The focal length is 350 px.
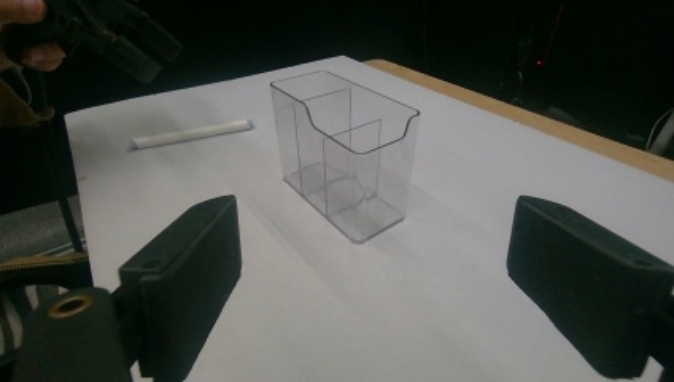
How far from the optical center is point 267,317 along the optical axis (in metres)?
0.230

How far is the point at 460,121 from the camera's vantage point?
0.483 m

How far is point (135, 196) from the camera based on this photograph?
339 mm

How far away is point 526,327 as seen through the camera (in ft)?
0.739

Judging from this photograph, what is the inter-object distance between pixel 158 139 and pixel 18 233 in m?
1.163

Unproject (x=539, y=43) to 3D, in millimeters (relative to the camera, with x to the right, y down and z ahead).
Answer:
(1174, -848, 1981)

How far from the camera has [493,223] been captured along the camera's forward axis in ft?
1.013

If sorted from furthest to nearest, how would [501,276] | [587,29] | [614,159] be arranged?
[587,29]
[614,159]
[501,276]

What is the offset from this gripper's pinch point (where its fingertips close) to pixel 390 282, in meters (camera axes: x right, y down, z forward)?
(0.031, 0.061, 0.143)

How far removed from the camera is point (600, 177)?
369 mm

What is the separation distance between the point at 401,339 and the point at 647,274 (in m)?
0.177

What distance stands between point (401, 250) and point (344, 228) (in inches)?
1.99

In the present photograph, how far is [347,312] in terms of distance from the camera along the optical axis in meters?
0.234

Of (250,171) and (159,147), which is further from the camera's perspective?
(159,147)

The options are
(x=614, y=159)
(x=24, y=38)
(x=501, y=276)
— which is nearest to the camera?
(x=501, y=276)

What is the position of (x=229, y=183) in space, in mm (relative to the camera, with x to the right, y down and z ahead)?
(-110, -7, 357)

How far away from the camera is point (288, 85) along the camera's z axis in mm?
316

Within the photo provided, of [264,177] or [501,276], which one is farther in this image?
[264,177]

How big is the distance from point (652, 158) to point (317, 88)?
16.96 inches

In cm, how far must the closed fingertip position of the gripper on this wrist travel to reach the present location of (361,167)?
13.4

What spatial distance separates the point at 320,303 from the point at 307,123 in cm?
13.5

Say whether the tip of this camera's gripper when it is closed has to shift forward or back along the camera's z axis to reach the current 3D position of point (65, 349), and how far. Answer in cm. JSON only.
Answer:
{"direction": "back", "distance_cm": 6.5}

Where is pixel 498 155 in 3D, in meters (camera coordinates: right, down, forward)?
(0.192, -0.042, 0.408)

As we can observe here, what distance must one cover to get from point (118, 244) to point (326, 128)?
0.204 metres

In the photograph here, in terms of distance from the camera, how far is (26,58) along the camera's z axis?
1.044 ft

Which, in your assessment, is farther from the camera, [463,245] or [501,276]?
[463,245]

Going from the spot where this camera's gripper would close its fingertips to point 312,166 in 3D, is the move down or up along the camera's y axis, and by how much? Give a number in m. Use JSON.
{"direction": "up", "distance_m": 0.027}
